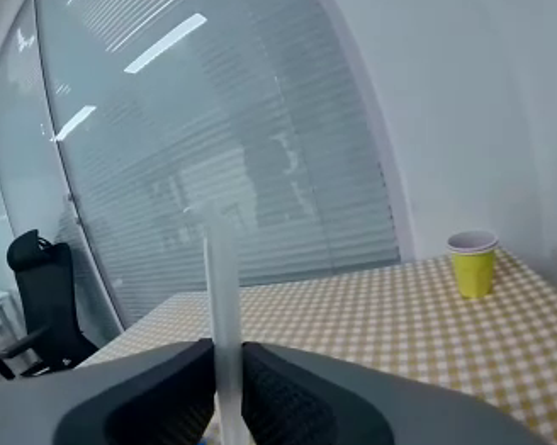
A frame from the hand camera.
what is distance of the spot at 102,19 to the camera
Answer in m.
0.582m

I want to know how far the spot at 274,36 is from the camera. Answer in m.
0.479m

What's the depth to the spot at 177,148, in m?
0.625m

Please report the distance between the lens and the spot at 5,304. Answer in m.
1.656m

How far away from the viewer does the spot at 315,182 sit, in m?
0.543m

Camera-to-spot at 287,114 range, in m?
0.521m

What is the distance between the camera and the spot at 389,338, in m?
0.308m

